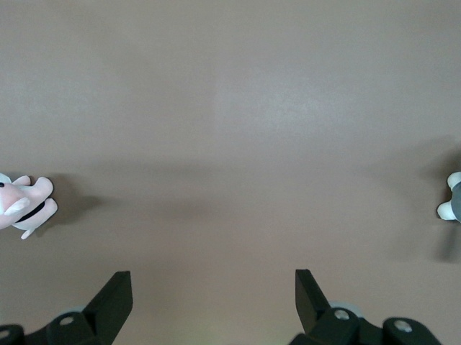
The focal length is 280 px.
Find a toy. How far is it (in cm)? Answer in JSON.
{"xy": [26, 205], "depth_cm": 53.9}
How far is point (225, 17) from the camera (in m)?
0.587
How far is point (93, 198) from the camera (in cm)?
65.0
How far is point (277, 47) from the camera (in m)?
0.595
